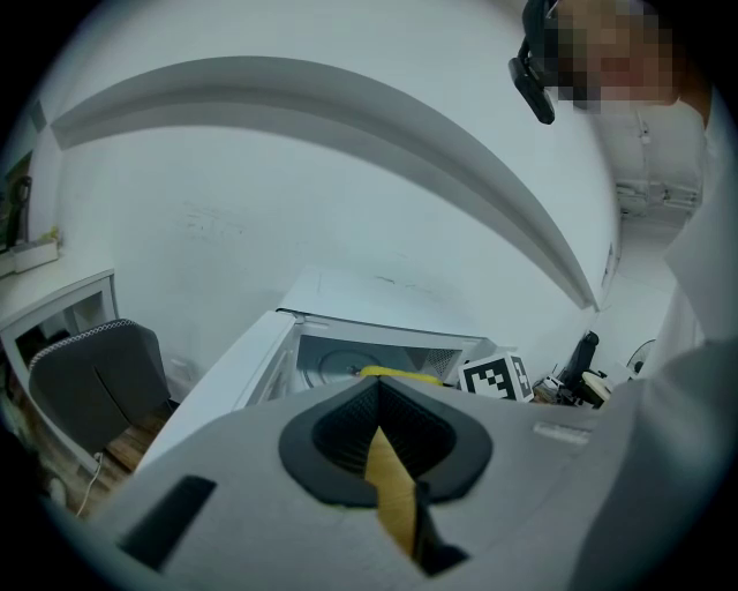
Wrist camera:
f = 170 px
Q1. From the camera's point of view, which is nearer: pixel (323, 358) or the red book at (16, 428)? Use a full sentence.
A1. I don't see the red book anywhere in the frame.

Q2. please estimate depth for the microwave at (346, 346)
Give it in mm. Tell me briefly.
A2. The depth is 491 mm.

Q3. camera distance: pixel (390, 381) less than pixel (301, 349)? Yes or no?
A3. Yes.

